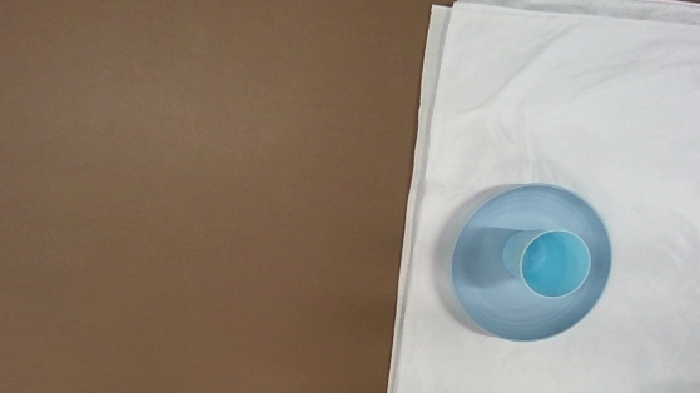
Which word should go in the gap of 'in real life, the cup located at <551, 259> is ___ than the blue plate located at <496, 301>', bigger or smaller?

smaller

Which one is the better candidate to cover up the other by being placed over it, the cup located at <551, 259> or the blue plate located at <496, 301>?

the blue plate

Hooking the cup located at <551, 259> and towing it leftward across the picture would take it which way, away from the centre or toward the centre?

toward the centre

